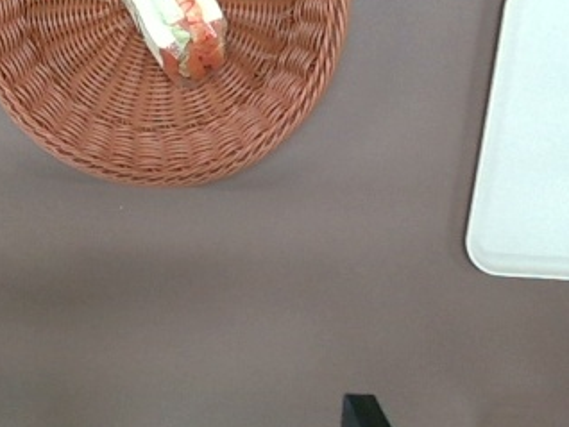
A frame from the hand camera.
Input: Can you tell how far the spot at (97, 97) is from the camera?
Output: The camera depth at the spot at (97, 97) is 57.2 cm.
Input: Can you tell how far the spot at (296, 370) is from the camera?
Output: The camera depth at the spot at (296, 370) is 67.4 cm.
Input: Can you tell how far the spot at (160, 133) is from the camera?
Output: The camera depth at the spot at (160, 133) is 58.0 cm.
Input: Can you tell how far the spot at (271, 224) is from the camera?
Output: The camera depth at the spot at (271, 224) is 63.0 cm.
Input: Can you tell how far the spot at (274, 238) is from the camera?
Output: The camera depth at the spot at (274, 238) is 63.3 cm.
